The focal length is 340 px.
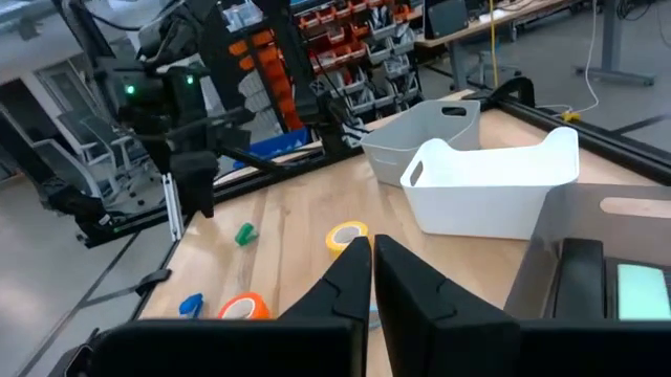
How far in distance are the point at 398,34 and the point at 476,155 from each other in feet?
6.505

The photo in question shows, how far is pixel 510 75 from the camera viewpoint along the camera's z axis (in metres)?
3.447

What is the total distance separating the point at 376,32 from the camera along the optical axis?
7.042 ft

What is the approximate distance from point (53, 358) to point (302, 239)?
7.268ft

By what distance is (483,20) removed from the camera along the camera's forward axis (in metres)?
2.162

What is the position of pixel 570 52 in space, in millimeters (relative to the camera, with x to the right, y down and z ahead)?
(2399, -1416, 3431)

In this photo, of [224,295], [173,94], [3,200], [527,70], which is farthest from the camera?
[3,200]

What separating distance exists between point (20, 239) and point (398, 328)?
5.163 meters

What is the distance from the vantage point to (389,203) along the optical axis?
0.559 m

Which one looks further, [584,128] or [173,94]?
[584,128]

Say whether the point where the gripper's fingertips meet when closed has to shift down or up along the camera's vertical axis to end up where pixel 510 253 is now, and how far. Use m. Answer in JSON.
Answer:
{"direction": "down", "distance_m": 0.054}

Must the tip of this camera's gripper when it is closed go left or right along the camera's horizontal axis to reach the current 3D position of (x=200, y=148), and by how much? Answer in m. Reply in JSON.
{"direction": "left", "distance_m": 0.200}

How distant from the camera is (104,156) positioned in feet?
11.323

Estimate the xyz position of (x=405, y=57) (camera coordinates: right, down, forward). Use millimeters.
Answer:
(456, -894, 2253)

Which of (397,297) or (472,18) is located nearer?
(397,297)

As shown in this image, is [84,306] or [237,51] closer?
[84,306]

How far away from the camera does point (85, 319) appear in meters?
2.113

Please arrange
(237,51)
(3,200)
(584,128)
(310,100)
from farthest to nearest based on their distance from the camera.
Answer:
1. (3,200)
2. (237,51)
3. (310,100)
4. (584,128)

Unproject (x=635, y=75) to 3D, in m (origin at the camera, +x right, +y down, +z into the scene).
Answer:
(2.214, -0.852, 2.479)

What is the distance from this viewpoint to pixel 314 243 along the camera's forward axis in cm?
53.2

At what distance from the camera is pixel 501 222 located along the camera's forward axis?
1.286ft

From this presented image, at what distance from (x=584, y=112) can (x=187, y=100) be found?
275.2 cm

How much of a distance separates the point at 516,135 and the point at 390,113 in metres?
1.868

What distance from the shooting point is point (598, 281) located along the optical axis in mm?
263

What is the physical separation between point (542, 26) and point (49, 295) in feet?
20.581

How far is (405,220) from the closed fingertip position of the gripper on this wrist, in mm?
408

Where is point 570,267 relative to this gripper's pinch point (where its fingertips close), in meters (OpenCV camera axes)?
(0.186, 0.046, 0.172)
